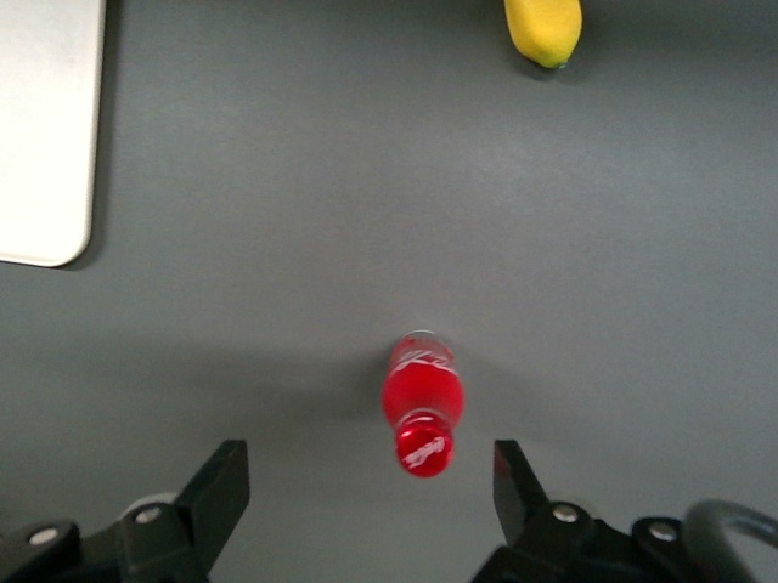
Vector, fingertips to the lemon, camera axes x right, y up, z backward, m.
Answer:
(0.119, 0.244, -0.182)
